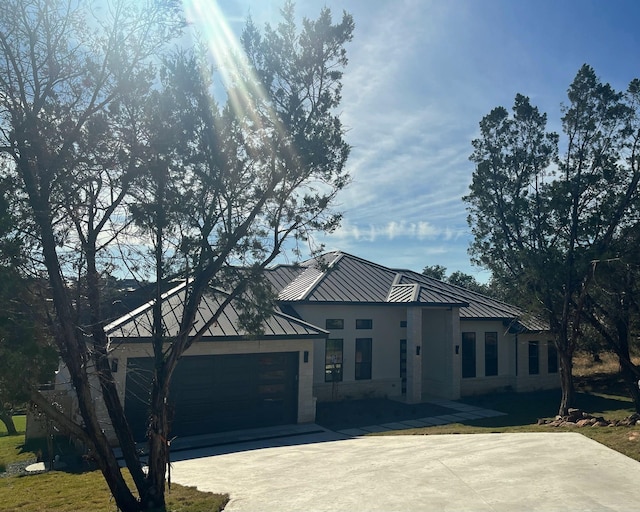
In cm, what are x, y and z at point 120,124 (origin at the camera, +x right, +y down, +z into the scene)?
(-317, -209, 793)

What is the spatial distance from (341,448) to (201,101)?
896cm

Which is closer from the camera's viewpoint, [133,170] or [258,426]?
[133,170]

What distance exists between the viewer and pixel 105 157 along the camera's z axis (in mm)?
7574

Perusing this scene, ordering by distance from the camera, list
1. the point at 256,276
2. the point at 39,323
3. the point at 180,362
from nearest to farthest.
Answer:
the point at 39,323 < the point at 256,276 < the point at 180,362

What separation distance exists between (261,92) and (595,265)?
40.4ft

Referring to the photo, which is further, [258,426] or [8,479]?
[258,426]

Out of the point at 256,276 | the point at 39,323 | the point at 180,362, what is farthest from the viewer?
the point at 180,362

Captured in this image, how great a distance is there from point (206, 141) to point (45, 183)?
8.37ft

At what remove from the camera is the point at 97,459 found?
7.40 metres

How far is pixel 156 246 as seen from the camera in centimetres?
827

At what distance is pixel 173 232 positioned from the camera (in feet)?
27.6

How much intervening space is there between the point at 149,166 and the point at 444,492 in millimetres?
6978

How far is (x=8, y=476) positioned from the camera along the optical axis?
11.1 metres

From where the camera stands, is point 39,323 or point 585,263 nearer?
point 39,323

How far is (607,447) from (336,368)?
11.4 metres

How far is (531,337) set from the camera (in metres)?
24.7

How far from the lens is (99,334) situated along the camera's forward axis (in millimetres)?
8484

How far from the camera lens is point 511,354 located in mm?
24406

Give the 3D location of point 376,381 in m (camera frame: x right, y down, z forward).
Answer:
(2.41, 5.35, 21.25)

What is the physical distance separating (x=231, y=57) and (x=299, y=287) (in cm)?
1399

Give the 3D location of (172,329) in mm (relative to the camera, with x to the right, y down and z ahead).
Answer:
(-4217, 2102, 14250)

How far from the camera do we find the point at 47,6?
286 inches
